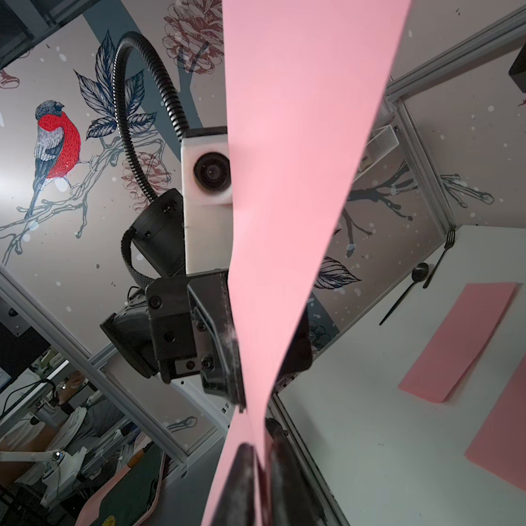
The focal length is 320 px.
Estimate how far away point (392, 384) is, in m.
0.655
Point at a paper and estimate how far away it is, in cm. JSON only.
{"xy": [453, 348], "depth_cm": 62.6}
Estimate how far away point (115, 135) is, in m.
0.739
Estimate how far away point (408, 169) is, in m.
0.940
